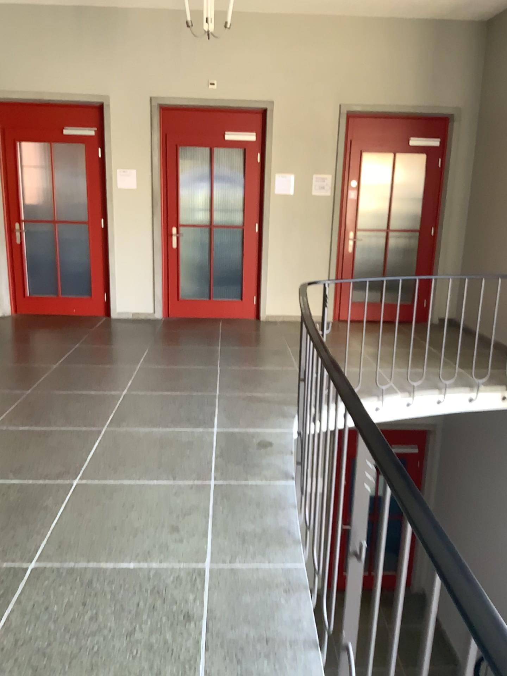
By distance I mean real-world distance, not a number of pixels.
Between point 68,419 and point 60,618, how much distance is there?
1.83 meters

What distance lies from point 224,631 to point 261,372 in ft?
9.48

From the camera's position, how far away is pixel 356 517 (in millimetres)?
1460

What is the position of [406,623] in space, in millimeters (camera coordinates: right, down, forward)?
(283, 534, 1054)

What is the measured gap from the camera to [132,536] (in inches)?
96.1

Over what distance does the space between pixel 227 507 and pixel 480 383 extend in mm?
2849

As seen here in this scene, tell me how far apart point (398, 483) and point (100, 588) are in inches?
55.7

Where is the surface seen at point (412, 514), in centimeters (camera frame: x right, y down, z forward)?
(30, 34, 107)

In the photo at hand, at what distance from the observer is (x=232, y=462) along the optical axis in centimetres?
316

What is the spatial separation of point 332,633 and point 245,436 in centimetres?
190

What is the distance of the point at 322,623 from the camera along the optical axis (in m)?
1.88

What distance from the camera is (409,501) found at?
3.62ft

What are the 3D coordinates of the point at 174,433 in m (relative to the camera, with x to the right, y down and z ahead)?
(-0.50, 0.60, 3.52)

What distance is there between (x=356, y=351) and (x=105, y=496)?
2380 millimetres

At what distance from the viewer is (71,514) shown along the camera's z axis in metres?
2.58

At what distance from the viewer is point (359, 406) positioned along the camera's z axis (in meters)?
1.56

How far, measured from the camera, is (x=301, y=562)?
2.30 m

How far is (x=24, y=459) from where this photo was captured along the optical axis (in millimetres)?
3109
